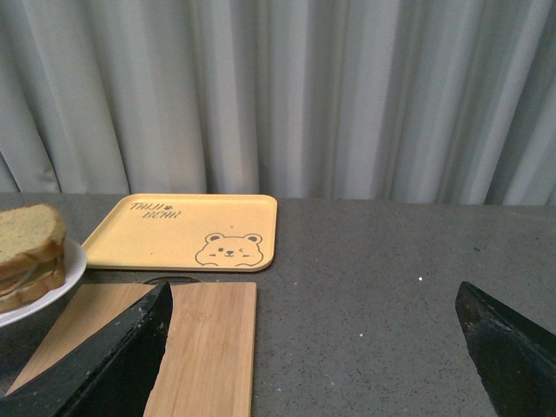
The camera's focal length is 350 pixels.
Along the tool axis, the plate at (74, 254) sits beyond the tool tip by 264 mm.
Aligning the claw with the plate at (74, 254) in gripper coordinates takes 260 mm left and 186 mm down.
